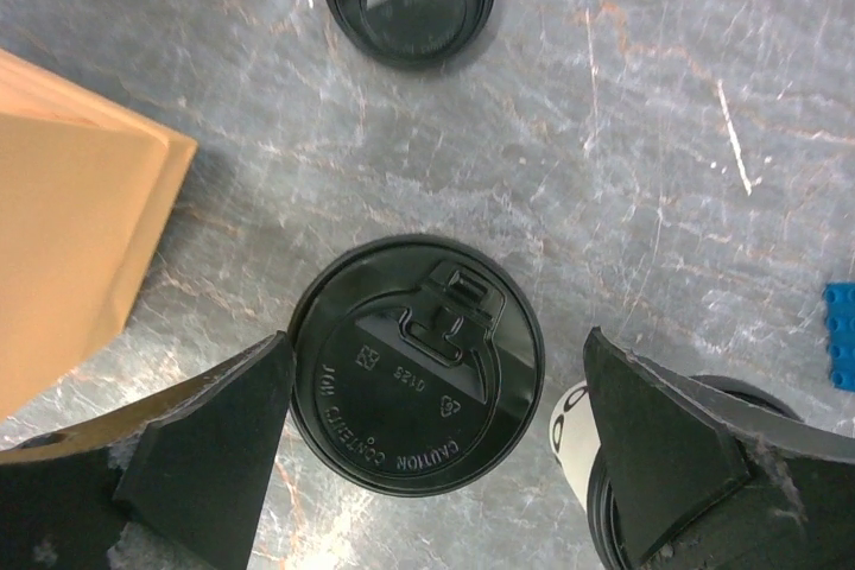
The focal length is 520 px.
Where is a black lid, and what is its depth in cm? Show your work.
Pixel: (416, 331)
Opposite edges: (412, 235), (421, 495)
Size in the image = sqrt((421 - 412)^2 + (495 - 235)^2) = 260 px
Actual size ≈ 8.5 cm
Depth = focal length * actual size / size in the image = 520 * 8.5 / 260 = 17.0 cm
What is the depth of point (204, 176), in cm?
27.8
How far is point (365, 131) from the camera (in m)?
0.285
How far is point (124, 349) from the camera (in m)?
0.272
